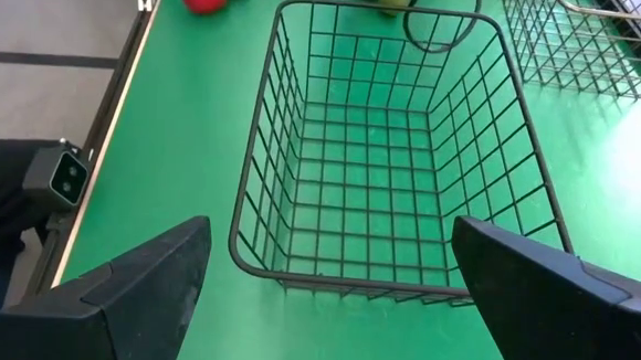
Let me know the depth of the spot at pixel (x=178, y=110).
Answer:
Maybe 44 cm.
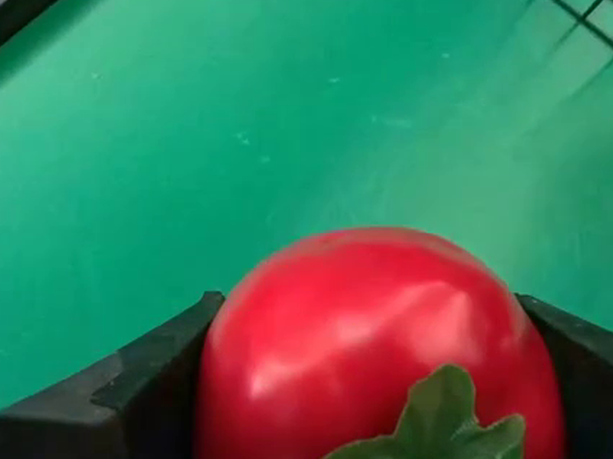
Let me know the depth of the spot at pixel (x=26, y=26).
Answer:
Maybe 24 cm.
